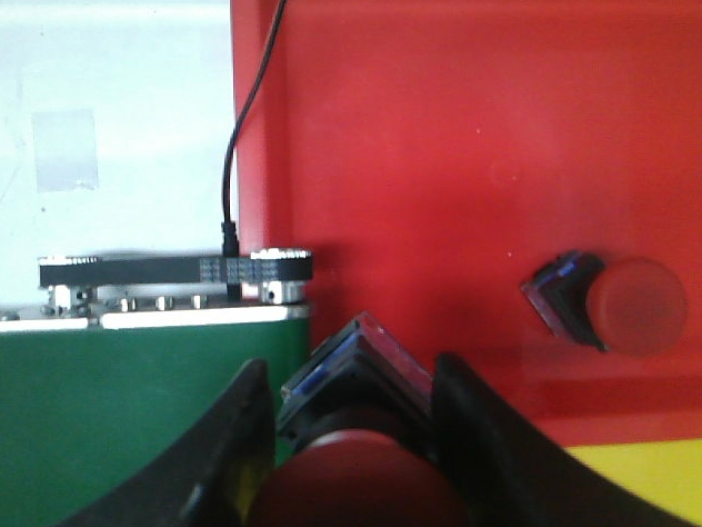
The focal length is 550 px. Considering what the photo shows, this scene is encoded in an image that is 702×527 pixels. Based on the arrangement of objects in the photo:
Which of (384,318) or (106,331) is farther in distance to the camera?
(384,318)

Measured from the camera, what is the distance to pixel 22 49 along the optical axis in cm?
27.4

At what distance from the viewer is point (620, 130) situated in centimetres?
28.9

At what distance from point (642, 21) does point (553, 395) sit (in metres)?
0.200

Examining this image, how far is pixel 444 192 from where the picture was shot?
285 mm

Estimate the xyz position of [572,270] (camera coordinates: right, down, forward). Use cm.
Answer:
(10.3, 0.3, 25.6)

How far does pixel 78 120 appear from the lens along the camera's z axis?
0.275 metres

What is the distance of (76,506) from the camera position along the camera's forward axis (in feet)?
0.698

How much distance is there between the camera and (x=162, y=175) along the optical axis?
0.276 meters

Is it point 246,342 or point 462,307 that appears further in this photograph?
point 462,307

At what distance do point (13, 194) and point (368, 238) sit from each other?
7.02 inches

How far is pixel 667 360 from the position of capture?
0.947ft

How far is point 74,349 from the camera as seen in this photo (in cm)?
21.0

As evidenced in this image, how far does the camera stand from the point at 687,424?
10.33 inches

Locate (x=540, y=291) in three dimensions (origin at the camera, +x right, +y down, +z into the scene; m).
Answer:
(0.090, 0.013, 0.261)

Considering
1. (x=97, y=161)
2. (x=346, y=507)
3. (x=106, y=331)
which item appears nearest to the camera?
(x=346, y=507)

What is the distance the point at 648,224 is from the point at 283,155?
0.636 ft

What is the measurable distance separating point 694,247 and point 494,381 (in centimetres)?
12.8

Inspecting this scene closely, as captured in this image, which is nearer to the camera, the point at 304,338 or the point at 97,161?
the point at 304,338

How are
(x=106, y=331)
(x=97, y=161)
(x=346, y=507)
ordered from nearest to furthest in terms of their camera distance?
(x=346, y=507)
(x=106, y=331)
(x=97, y=161)

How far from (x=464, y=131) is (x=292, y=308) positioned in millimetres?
138

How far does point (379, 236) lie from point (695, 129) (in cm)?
17.7

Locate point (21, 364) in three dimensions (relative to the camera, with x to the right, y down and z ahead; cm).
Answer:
(-12.5, 3.8, 20.9)
